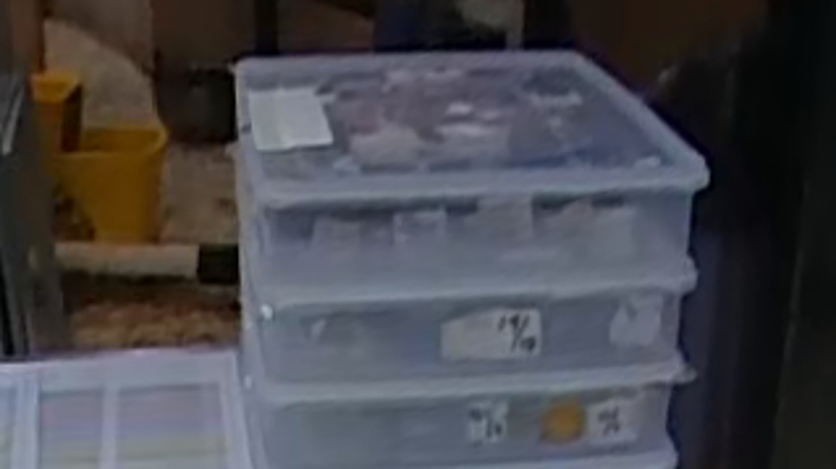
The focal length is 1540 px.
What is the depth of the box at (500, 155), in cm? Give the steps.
Edges: (241, 164), (700, 155)
True size ≈ 34.3 cm
Size in pixels = √((700 − 241)² + (164 − 155)²) = 459 px
Depth = focal length × true size / size in pixels = 1540 × 34.3 / 459 = 115.1 cm
